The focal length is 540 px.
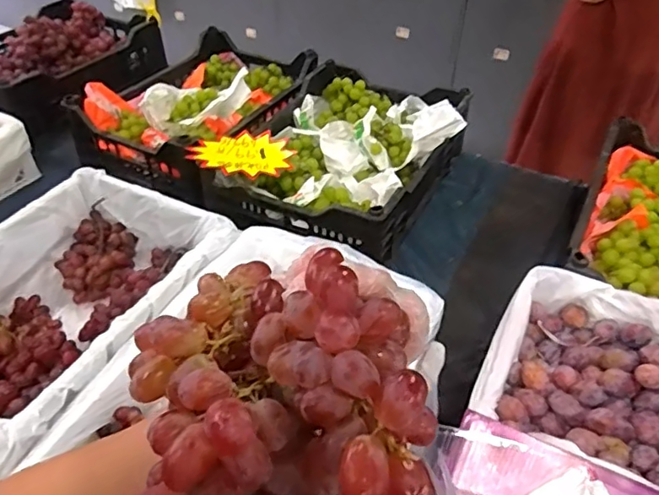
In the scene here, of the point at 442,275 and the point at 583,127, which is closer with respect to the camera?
the point at 442,275

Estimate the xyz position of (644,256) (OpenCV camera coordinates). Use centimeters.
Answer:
(48.2, 1.4, 83.4)

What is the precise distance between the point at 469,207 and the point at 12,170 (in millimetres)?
893

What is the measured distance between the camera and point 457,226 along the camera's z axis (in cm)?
102.6

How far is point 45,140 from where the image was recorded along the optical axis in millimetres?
1249

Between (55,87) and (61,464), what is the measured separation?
1143 millimetres

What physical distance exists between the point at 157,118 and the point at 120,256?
1.172ft

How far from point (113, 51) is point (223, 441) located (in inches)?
54.11

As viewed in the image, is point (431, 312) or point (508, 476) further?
point (431, 312)

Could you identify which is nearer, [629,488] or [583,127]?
[629,488]

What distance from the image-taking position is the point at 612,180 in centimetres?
94.4

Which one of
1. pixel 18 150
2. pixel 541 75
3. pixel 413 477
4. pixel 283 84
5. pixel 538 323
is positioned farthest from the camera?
pixel 541 75

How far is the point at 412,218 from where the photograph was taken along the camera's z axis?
102.5 centimetres

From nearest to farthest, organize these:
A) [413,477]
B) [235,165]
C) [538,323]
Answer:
1. [413,477]
2. [538,323]
3. [235,165]

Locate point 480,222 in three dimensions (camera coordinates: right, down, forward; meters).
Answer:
(0.286, -0.047, 1.030)

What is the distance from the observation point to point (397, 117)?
1.134 m

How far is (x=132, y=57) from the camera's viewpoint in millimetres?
1349

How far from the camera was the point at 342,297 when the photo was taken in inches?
9.37

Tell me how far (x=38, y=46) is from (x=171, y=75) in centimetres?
33.5

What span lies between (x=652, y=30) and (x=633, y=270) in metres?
0.782

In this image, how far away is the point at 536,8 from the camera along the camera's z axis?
5.862 ft

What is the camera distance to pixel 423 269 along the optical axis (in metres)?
0.942

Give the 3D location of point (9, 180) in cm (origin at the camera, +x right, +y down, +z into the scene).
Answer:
(-62.7, -13.2, 105.9)
